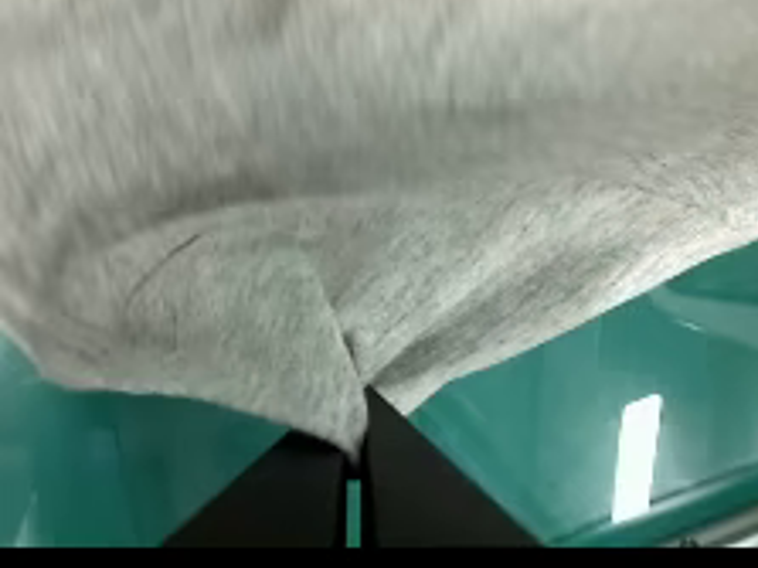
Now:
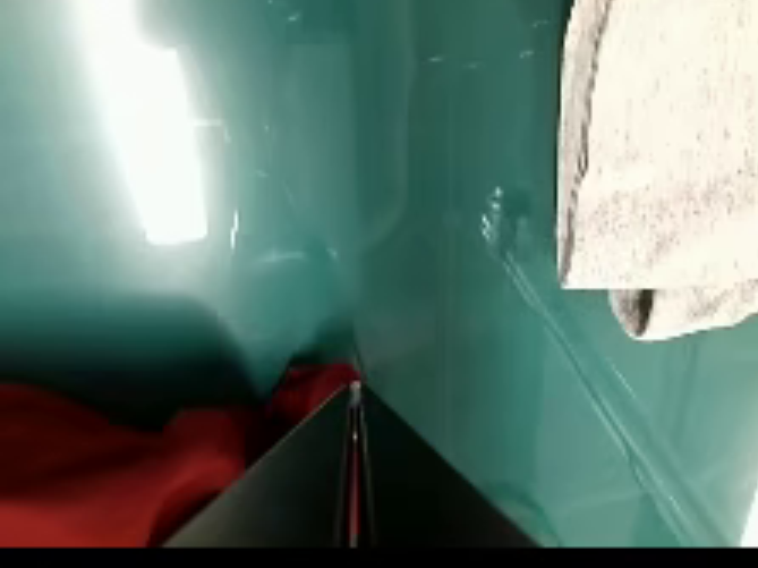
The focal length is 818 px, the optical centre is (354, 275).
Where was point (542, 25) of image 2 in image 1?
out of view
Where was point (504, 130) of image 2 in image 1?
out of view
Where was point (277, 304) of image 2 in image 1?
out of view
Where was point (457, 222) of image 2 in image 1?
out of view
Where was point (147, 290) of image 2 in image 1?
out of view
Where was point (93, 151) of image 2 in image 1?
out of view
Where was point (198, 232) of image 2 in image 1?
out of view
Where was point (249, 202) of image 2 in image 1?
out of view
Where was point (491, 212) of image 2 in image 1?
out of view
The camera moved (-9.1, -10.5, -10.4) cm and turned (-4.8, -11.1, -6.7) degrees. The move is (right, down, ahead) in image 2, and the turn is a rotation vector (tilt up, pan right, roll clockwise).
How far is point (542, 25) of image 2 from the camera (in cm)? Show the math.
In image 1: out of view, so can't triangulate
Depth by eye ~ 29.1 cm
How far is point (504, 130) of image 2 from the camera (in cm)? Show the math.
In image 1: out of view, so can't triangulate
Depth by eye ~ 30.8 cm
